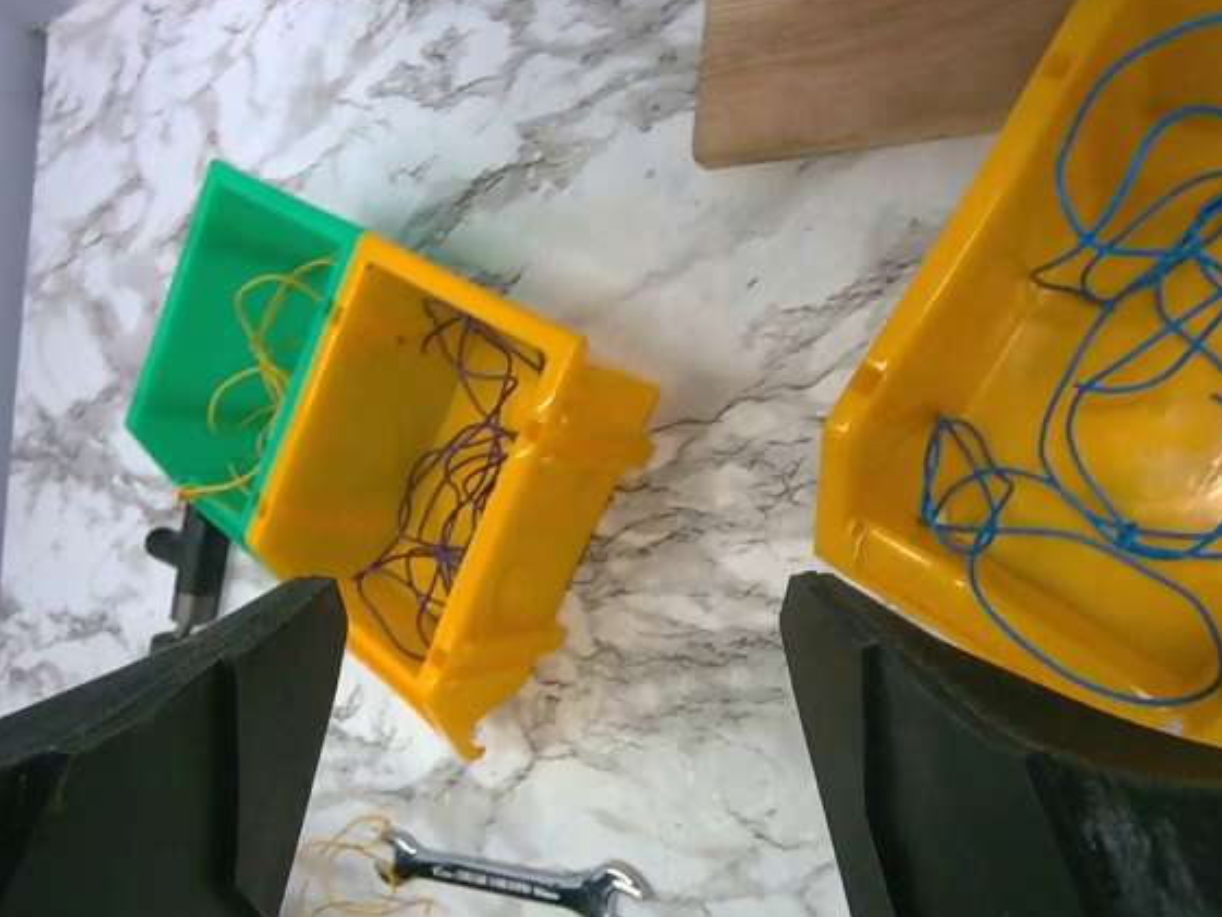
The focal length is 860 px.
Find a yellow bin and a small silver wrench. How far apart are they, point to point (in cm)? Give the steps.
Yellow bin: at (384, 397), depth: about 37.3 cm
Small silver wrench: at (578, 889), depth: about 35.1 cm
Gap across the image: about 22.2 cm
Depth gap = 37.3 - 35.1 = 2.2 cm
Distance = sqrt(gap across the image^2 + depth gap^2) = sqrt(22.2^2 + 2.2^2) = 22.3 cm
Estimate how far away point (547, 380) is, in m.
0.28
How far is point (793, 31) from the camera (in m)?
0.32
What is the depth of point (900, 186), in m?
0.30
